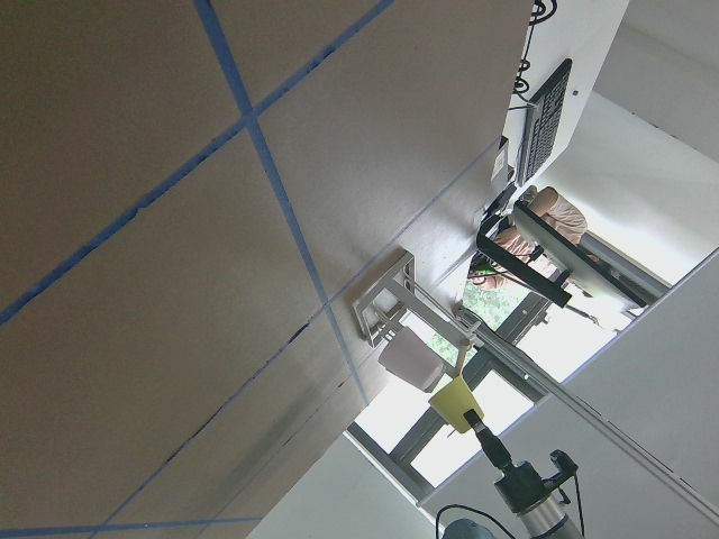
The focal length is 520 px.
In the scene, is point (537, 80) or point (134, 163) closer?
point (134, 163)

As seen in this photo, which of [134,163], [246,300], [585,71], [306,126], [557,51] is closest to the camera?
[134,163]

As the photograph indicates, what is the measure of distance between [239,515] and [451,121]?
96.0 cm

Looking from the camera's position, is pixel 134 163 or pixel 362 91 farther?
pixel 362 91

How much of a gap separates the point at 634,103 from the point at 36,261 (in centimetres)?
245.4

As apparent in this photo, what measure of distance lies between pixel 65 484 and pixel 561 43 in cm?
114.1

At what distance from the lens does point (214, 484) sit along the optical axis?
0.872 m

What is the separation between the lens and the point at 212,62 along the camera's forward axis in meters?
0.328

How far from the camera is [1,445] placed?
407 millimetres

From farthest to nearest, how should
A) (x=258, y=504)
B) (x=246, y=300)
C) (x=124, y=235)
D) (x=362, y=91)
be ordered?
(x=258, y=504) > (x=246, y=300) > (x=362, y=91) > (x=124, y=235)

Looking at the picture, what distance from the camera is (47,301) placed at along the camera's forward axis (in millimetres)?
351

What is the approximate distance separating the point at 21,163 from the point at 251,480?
89.4 centimetres

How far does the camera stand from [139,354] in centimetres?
47.2

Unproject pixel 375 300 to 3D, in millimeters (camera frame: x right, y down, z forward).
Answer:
(27, 47, 890)

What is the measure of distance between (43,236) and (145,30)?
13.7cm

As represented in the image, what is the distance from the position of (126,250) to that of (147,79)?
130 mm

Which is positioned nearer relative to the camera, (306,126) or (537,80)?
(306,126)

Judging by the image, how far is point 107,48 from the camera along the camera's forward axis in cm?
27.2

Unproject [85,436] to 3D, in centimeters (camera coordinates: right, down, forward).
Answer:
(-25.7, 15.4, 48.9)

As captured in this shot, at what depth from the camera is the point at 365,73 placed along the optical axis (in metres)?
0.458

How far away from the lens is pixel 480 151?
2.679 feet

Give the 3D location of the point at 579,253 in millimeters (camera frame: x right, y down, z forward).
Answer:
(430, -38, 1027)

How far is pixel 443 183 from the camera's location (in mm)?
782
